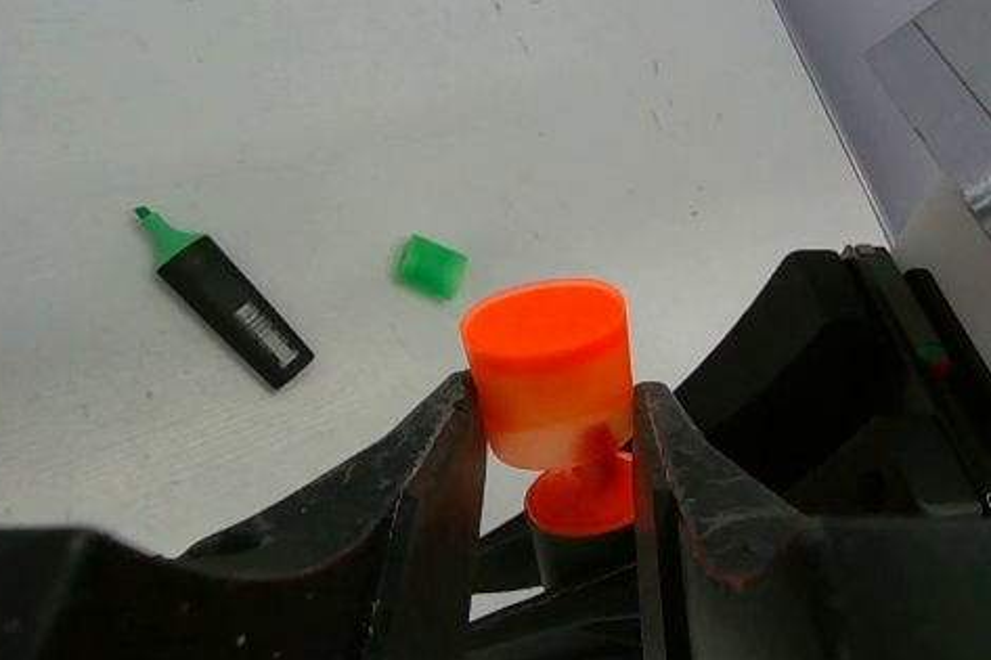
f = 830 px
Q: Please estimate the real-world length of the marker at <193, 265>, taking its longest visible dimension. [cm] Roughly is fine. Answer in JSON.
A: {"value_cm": 10}
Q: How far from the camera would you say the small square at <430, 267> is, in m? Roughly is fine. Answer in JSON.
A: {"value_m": 0.42}
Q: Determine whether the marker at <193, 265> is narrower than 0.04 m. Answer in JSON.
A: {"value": true}
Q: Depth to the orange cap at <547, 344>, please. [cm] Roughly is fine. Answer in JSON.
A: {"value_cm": 13}
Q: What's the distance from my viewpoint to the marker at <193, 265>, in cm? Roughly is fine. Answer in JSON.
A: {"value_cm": 36}
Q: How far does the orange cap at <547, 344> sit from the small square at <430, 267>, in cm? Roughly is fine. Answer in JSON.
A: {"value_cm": 31}
